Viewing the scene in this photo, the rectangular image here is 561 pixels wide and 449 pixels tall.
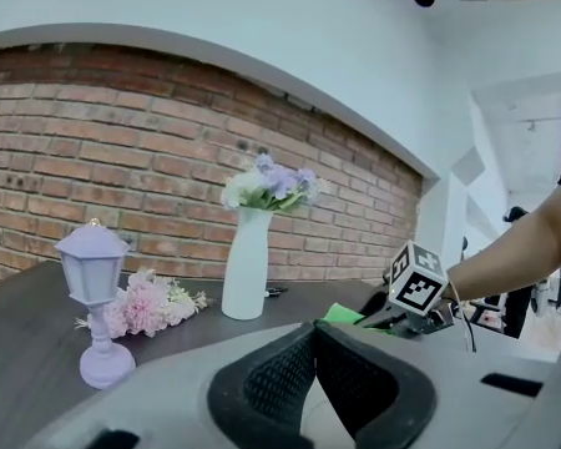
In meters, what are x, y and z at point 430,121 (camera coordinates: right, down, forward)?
(0.880, -0.636, 0.838)

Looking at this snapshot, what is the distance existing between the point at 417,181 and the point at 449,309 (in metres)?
1.050

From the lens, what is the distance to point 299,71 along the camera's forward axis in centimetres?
50.2

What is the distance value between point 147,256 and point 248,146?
1.509 feet

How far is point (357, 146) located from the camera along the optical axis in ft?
2.570

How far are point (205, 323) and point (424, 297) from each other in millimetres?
385

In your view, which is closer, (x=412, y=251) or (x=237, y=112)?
(x=412, y=251)

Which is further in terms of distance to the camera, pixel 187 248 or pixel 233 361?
pixel 187 248

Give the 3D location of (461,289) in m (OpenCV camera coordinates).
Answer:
(0.284, 0.105, 0.208)

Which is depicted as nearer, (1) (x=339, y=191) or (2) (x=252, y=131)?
(2) (x=252, y=131)

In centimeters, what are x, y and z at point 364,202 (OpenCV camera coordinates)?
(39.1, -10.5, 82.1)

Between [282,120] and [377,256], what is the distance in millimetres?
776

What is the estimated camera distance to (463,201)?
3.111 feet

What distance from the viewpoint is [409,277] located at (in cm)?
21.5

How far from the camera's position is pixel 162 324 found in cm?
28.6

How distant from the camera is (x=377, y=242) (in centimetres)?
87.7

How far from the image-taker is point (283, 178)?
36.4 cm

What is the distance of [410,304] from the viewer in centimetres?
22.2

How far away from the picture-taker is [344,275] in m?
0.803

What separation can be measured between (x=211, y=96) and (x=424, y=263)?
0.713 metres

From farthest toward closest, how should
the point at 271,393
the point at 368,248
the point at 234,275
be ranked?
the point at 368,248
the point at 234,275
the point at 271,393

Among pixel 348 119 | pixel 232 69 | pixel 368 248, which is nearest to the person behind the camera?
pixel 232 69

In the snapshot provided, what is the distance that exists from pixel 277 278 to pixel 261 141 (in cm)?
48.6
